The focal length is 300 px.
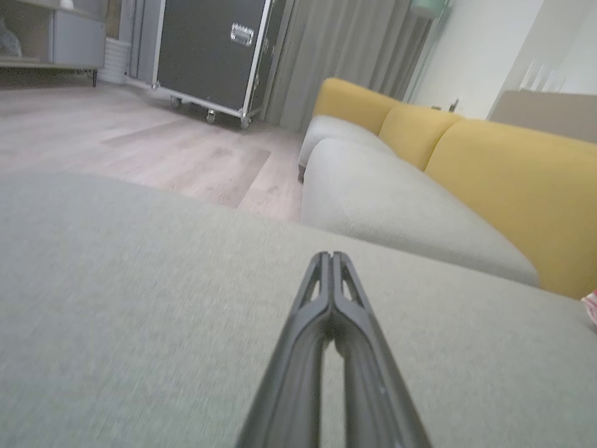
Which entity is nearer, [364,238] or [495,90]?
[364,238]

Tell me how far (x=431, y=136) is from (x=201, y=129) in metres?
1.580

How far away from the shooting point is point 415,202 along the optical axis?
770 mm

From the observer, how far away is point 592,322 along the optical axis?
40.1 cm

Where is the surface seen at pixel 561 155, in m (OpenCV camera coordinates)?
(0.750, -0.200, 0.792)

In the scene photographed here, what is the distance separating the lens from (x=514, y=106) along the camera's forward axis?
1.496 meters

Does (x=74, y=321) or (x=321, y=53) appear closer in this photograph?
(x=74, y=321)

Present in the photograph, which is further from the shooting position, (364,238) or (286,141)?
(286,141)

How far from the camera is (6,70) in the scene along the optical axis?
7.048 ft

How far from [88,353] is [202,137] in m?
2.106

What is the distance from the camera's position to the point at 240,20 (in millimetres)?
2200

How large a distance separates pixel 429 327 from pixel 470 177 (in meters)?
1.105

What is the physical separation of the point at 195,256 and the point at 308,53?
3468mm

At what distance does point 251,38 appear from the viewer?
7.363ft

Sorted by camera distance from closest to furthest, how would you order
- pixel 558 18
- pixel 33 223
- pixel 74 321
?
pixel 74 321 < pixel 33 223 < pixel 558 18

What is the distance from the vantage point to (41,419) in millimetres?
141

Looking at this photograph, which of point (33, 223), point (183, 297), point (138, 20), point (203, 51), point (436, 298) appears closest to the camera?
point (183, 297)

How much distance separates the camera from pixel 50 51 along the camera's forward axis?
196.7cm

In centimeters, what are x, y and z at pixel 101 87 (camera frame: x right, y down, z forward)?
(-153.1, -106.5, 251.8)

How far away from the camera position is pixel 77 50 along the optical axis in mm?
2139

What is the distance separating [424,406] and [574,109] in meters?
1.509

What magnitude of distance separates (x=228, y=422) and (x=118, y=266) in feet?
0.503

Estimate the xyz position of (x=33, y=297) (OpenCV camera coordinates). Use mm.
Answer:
(-168, 47, 201)
